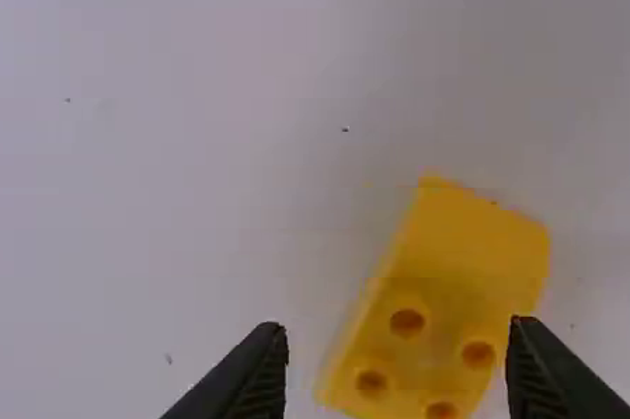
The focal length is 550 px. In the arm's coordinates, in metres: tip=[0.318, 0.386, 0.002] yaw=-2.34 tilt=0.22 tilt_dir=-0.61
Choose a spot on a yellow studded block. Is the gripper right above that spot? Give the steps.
Yellow studded block: at (434, 317)
Spot straight below the gripper: (404, 302)
Gap right in the image ≈ 0.006 m
Gap up in the image ≈ -0.004 m
Image right, in the arm's axes = (cos(yaw), sin(yaw)) = (cos(-2.34), sin(-2.34)) = (-0.696, -0.718)
Image up, in the arm's axes = (-sin(yaw), cos(yaw)) = (0.718, -0.696)
Move = gap right * image right + gap up * image up = 0.006 * (-0.696, -0.718) + (-0.004) * (0.718, -0.696) = (-0.007, -0.002) m
Target = tip + move = (0.318, 0.386) + (-0.007, -0.002) = (0.311, 0.384) m
Distance to move = sqrt((-0.007)^2 + (-0.002)^2) = 0.007 m
Lined up (within 0.02 m)? 0.007 < 0.02, so yes
